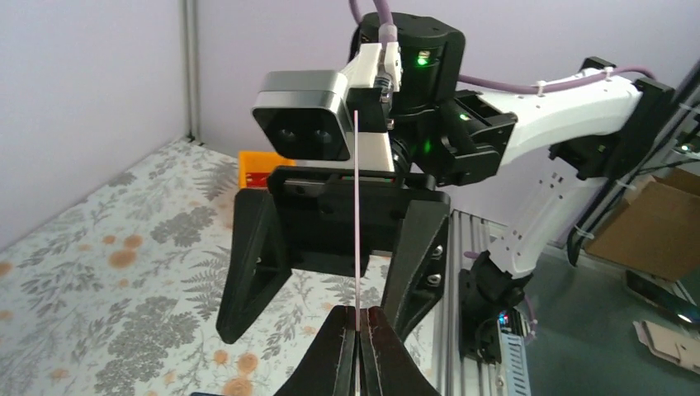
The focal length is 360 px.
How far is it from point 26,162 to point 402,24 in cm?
63.2

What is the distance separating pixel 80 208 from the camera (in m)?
0.66

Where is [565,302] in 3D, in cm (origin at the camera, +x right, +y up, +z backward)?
(45.3, -22.3, -74.8)

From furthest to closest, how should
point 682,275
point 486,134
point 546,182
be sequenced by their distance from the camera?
point 682,275 > point 546,182 > point 486,134

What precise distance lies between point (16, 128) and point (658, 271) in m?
1.32

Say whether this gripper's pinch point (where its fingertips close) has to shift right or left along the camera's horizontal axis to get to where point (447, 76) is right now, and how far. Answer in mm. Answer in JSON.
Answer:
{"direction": "right", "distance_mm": 63}

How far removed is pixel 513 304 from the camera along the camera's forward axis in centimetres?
59.3

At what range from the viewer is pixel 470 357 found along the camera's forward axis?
23.39 inches

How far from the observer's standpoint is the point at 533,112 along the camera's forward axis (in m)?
0.31

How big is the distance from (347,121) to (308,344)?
47.2 centimetres

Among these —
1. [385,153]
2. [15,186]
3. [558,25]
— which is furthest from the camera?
[558,25]

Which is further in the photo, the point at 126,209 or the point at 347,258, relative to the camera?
the point at 126,209

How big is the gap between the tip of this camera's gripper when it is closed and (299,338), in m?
0.50

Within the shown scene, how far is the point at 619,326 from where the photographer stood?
72.4cm

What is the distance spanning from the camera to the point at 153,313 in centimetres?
53.4

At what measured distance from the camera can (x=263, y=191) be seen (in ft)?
0.66

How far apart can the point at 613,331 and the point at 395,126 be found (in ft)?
2.46

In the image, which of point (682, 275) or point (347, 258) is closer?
point (347, 258)

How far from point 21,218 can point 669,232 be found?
1.28 m

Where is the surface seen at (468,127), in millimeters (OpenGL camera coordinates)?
(90, 54, -275)

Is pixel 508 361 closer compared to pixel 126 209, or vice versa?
pixel 508 361

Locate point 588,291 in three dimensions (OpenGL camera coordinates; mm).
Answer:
(527, -211, -788)

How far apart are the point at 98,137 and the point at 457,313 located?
755mm

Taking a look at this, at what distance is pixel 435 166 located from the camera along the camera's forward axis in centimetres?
28.1

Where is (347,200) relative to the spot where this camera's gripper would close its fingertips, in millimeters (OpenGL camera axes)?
(-4, 33, -99)

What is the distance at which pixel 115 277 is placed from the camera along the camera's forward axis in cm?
56.6

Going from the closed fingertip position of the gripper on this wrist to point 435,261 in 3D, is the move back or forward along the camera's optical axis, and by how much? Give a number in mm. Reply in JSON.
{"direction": "forward", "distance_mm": 90}
